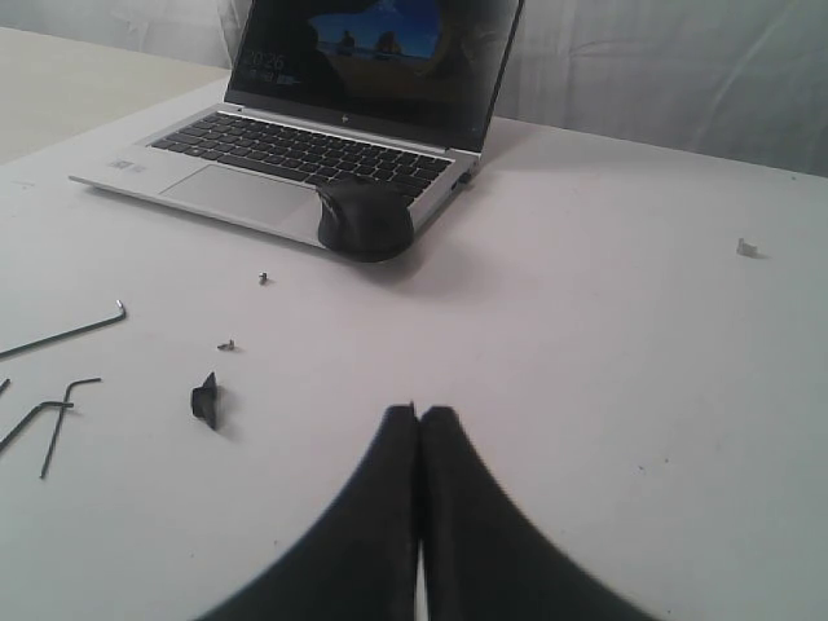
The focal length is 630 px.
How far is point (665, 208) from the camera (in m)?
0.565
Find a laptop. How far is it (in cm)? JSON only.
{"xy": [375, 91], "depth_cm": 63.7}
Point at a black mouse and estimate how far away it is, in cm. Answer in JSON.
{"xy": [366, 225], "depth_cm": 44.1}
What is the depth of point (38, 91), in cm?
75.4
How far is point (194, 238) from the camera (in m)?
0.490
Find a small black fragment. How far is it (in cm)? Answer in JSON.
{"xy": [202, 401], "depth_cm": 33.8}
